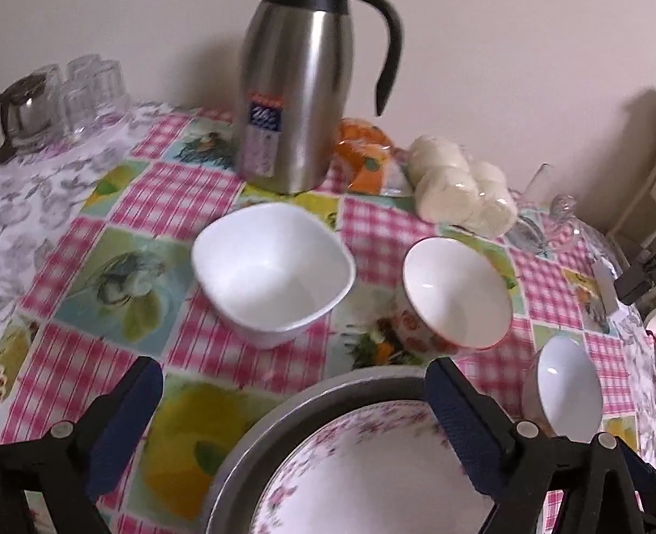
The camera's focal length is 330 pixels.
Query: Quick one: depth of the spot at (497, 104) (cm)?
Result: 45.7 centimeters from the camera.
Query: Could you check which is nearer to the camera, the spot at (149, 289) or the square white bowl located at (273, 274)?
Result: The spot at (149, 289) is nearer the lens.
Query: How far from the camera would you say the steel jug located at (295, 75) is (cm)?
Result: Close to 27.9 centimeters.
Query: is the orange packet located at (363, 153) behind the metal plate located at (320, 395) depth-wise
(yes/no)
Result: Yes.
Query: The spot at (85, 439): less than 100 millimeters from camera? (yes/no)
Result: Yes.
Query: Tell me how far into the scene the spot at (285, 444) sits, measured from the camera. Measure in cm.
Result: Approximately 15.9 centimeters.
